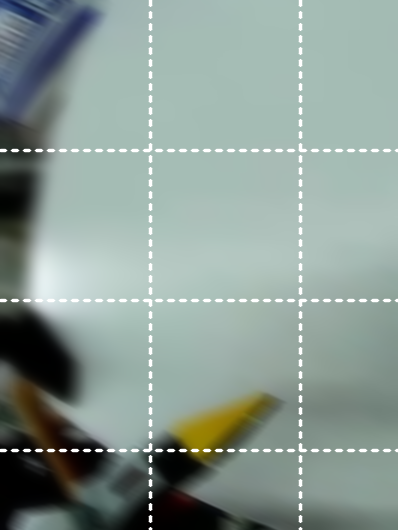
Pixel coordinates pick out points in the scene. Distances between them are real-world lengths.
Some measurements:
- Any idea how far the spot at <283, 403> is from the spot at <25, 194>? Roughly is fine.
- 2364 millimeters.
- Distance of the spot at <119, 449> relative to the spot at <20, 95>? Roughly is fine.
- 3748 millimeters.
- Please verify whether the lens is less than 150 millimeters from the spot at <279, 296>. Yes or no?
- No.
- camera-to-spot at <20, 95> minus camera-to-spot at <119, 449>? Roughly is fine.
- 2436 millimeters.
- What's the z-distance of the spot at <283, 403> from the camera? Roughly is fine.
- 195 millimeters.
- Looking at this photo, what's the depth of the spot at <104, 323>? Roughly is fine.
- 351 millimeters.
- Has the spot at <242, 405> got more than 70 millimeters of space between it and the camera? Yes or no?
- Yes.
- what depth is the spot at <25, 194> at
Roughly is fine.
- 2046 millimeters.
